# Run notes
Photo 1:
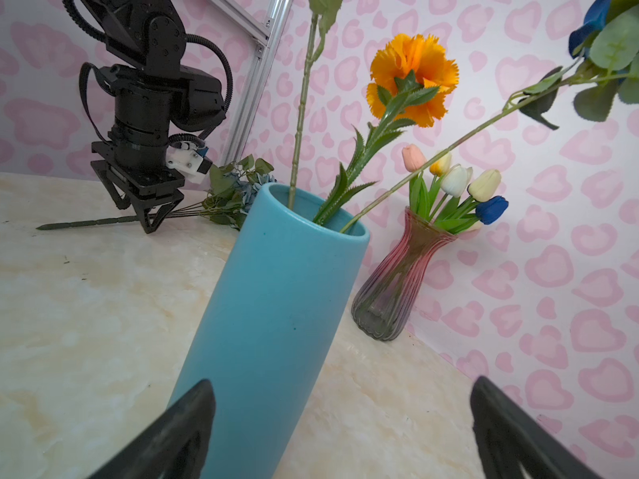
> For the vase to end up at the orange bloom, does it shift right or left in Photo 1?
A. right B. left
A
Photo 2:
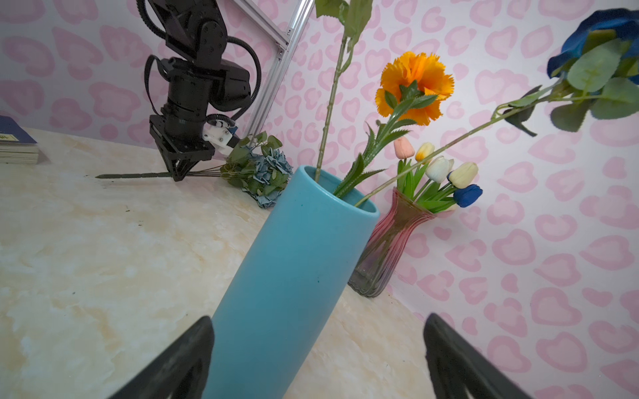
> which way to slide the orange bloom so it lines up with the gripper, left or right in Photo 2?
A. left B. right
A
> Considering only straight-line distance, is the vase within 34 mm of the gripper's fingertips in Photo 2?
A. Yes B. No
B
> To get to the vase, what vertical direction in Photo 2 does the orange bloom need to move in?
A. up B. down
B
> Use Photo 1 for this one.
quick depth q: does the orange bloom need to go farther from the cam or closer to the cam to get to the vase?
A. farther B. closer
B
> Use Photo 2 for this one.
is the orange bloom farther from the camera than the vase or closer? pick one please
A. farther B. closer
A
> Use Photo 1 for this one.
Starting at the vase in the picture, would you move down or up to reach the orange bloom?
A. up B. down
A
